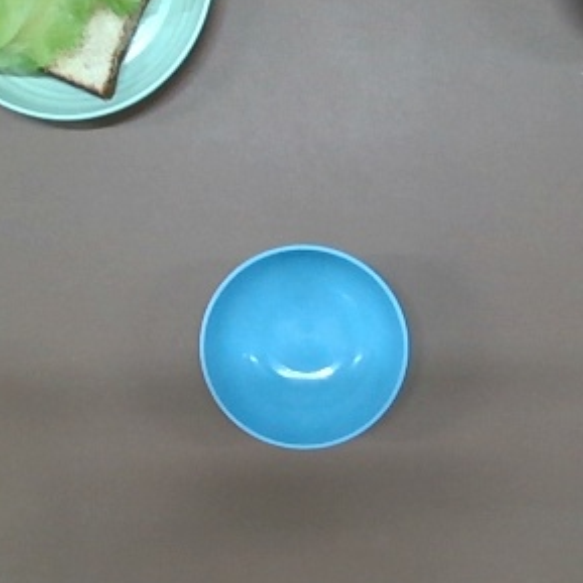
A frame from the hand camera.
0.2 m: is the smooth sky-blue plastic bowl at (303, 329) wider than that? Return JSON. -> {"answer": false}
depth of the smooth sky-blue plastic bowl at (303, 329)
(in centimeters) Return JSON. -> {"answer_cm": 54.5}
